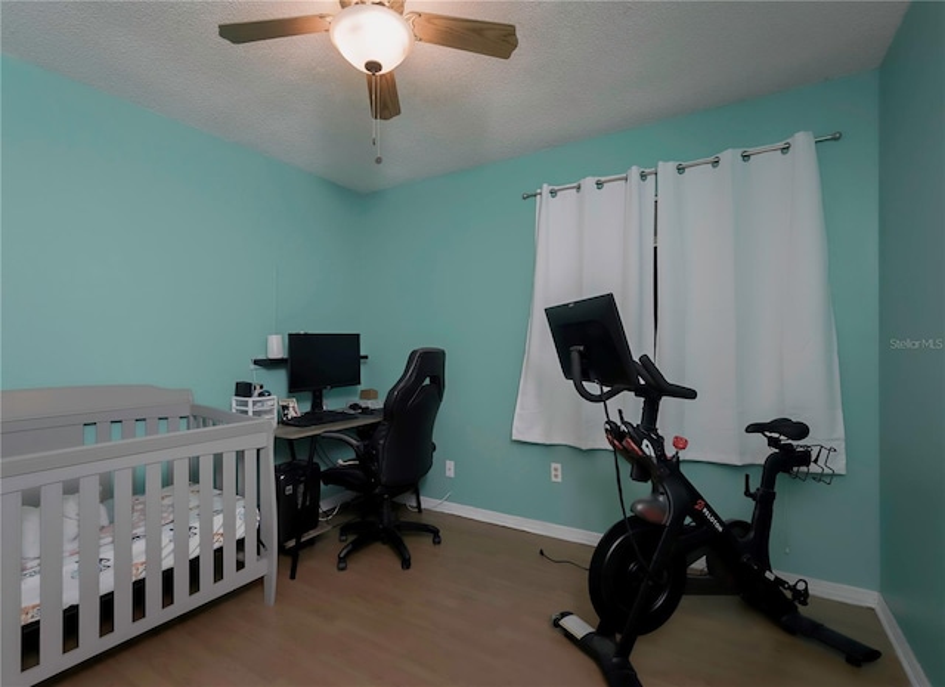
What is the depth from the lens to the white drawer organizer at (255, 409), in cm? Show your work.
Edges: (231, 409), (278, 409)
Real size across the view ≈ 28.0 cm
Apparent size = 278 - 231 = 47 px
Focal length ≈ 420 px
Distance from the camera = focal length · real size / apparent size = 420 · 28.0 / 47 = 250.2 cm
